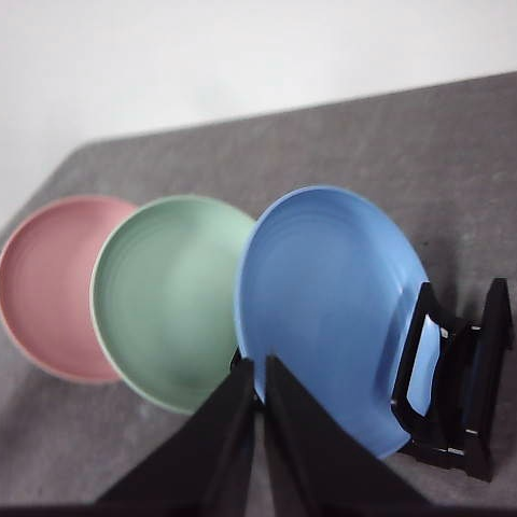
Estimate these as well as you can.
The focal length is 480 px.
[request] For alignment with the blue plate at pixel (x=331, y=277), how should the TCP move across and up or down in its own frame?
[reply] Right: 5.2 cm and down: 6.5 cm
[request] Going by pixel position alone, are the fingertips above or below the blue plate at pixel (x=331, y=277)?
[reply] Below
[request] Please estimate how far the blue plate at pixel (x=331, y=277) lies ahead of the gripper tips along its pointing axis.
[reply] Around 20.9 cm
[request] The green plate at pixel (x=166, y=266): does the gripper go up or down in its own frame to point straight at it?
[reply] Down
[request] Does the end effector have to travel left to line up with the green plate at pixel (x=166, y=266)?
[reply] Yes
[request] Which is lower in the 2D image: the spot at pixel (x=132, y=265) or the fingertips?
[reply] The fingertips
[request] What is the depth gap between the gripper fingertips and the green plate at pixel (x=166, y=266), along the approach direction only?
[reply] Around 31.3 cm
